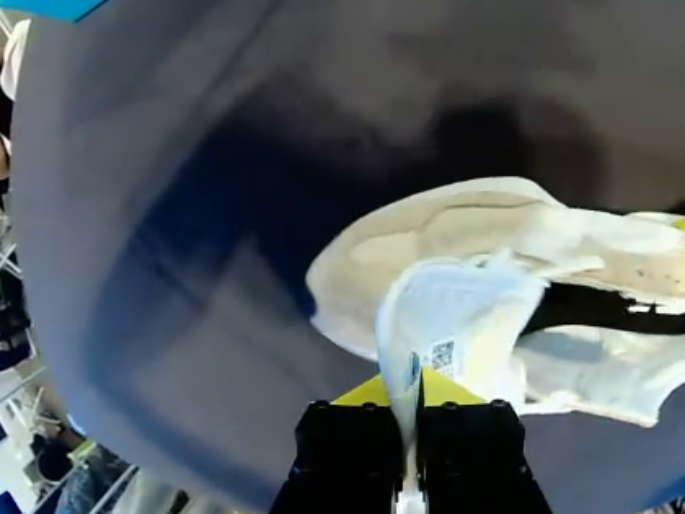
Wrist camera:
The estimated depth of the spot at (209, 431) from the camera is 0.325 m.
The distance from the camera to the spot at (183, 121) is 0.239 m.
From the lens, the spot at (604, 491) is about 0.234 m away.
Of the spot at (152, 447) and the spot at (617, 106), the more distant from the viewpoint is the spot at (152, 447).
Judging by eye, the spot at (393, 92) is 0.195 m from the camera.
The estimated depth of the spot at (416, 131) from the camera is 0.198 m.
